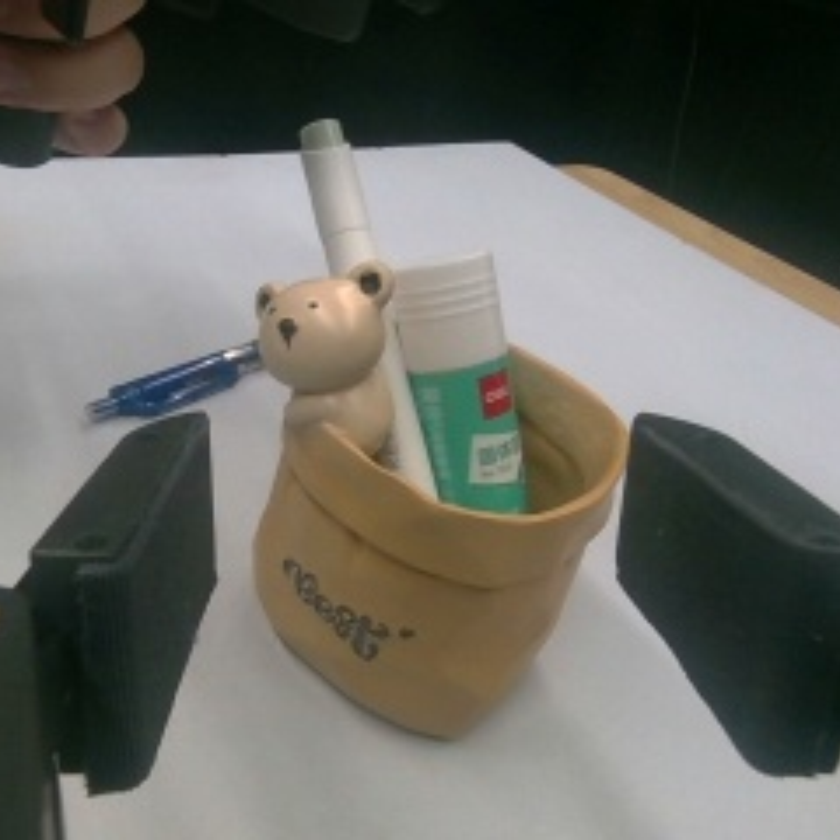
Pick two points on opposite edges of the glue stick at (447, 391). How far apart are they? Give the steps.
Actual size ≈ 2.3 cm
Opposite edges: (411, 398), (508, 381)
Apparent size = √((508 - 411)² + (398 - 381)²) = 98 px
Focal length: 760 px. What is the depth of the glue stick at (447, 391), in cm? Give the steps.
Depth = focal length × actual size / apparent size = 760 × 2.3 / 98 = 17.8 cm
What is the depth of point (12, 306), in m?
0.34
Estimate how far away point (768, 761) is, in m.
0.08
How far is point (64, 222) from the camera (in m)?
0.41
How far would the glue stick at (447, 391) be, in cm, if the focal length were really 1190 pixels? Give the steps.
Depth = focal length × actual size / apparent size = 1190 × 2.3 / 98 = 27.9 cm
